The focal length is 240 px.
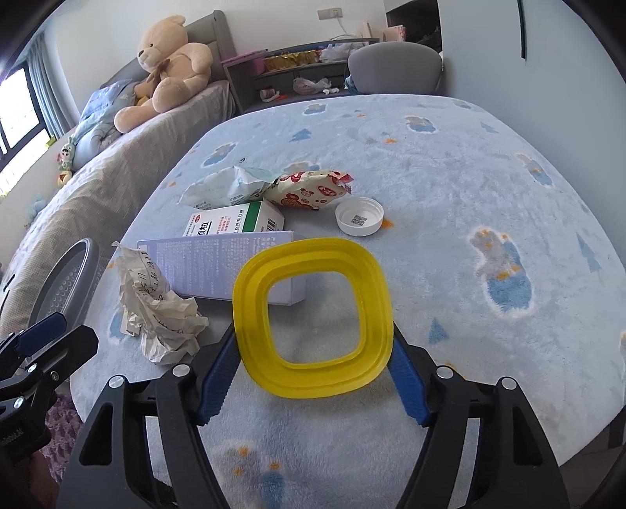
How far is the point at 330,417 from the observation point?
0.373 ft

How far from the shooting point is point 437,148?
26.6cm

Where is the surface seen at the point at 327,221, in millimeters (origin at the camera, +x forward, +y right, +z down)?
(210, 12, -36)

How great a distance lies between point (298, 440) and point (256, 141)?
41.4cm

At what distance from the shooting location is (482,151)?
0.832 ft

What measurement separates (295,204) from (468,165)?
22.0 cm

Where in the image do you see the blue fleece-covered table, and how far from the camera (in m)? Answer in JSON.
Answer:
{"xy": [469, 176], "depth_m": 0.221}

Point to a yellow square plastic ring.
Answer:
(313,320)

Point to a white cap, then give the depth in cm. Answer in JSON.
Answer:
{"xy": [359, 216], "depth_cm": 20.5}

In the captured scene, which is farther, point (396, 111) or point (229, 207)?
point (396, 111)

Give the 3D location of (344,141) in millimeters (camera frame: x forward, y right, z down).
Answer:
(309, 43, -172)

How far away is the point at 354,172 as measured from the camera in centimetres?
25.3

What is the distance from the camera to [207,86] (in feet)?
3.698

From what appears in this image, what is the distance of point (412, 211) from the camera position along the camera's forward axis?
200 mm

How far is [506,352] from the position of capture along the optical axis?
10.9 cm

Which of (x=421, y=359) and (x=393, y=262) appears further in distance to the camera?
(x=393, y=262)

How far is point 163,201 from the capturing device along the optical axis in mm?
310

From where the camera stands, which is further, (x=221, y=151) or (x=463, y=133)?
(x=221, y=151)

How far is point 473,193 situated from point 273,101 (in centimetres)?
129.9

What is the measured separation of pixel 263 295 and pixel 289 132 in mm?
347
